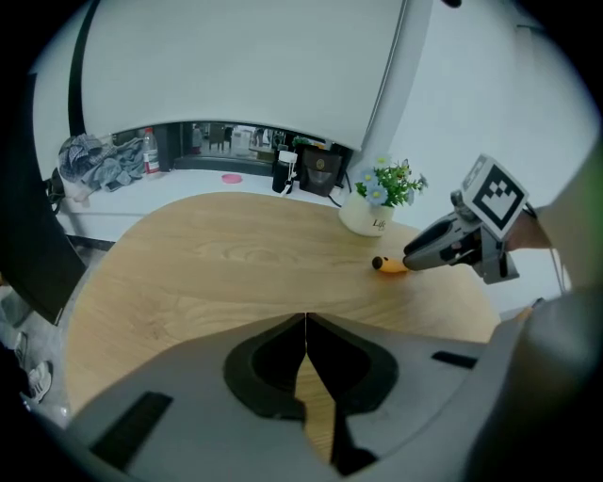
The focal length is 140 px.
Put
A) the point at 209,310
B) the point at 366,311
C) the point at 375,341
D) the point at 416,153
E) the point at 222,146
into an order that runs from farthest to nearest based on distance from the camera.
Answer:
1. the point at 222,146
2. the point at 416,153
3. the point at 366,311
4. the point at 209,310
5. the point at 375,341

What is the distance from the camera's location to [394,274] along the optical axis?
0.23 m

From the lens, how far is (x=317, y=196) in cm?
62.2

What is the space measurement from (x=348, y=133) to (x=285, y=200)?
1.360 feet

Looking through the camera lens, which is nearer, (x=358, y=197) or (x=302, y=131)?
(x=358, y=197)

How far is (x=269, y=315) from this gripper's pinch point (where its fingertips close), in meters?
0.05

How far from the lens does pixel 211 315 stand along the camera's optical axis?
113 mm

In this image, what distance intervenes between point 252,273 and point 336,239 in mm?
166

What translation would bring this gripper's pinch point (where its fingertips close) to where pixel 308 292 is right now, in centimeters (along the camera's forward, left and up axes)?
(5.3, 0.1, -0.8)

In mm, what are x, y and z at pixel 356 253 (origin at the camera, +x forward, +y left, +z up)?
(245, -97, -23)

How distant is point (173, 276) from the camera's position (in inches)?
5.03

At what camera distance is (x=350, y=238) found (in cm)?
28.0

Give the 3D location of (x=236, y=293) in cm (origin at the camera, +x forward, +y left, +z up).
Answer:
(13.9, 7.1, -5.6)

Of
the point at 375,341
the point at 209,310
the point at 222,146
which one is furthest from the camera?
the point at 222,146

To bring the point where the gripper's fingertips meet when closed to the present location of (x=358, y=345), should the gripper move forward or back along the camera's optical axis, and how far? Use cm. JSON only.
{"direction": "back", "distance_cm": 5.1}

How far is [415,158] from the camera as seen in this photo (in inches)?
16.92

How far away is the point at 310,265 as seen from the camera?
0.20 m

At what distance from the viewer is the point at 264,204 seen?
0.30m

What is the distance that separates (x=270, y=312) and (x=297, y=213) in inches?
8.62

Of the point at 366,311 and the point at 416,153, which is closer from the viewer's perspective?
the point at 366,311

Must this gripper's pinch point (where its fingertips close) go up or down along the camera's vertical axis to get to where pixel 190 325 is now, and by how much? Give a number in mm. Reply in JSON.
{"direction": "down", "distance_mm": 24}

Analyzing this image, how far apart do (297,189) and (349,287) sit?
0.54 meters

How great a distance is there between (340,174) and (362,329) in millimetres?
705

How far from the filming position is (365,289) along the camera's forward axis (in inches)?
7.27

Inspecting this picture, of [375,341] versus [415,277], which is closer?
[375,341]

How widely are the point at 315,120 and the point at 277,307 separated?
60.5cm

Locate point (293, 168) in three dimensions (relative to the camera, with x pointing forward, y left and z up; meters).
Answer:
(0.490, 0.033, 0.269)
